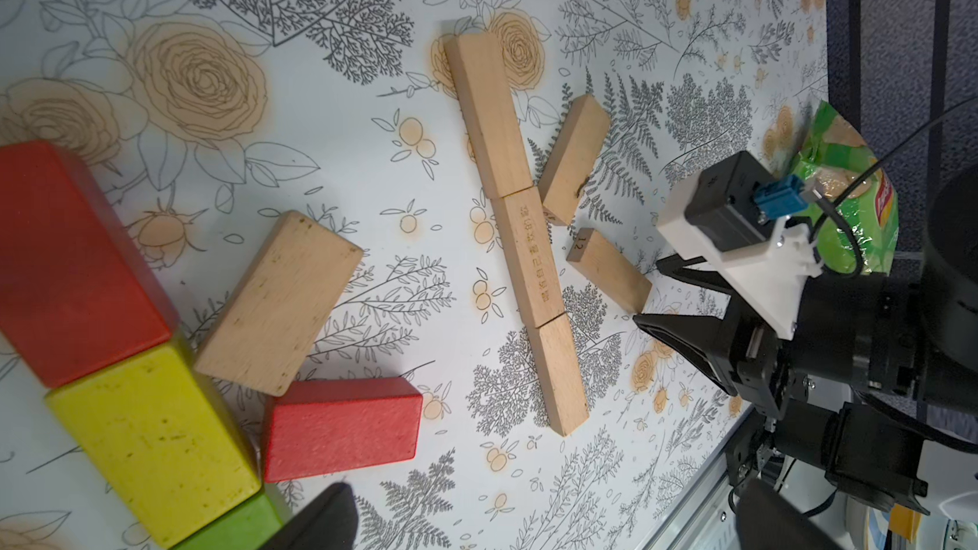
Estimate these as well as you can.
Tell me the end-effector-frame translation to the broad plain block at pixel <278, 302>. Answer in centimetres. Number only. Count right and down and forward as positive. [-9.4, -1.7, 6.0]
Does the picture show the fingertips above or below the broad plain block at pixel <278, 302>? Below
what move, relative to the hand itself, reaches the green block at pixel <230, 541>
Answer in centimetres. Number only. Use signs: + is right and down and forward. [-11.0, 5.3, 2.2]
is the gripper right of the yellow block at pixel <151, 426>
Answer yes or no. Yes
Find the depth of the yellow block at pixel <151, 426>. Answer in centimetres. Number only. 12.3
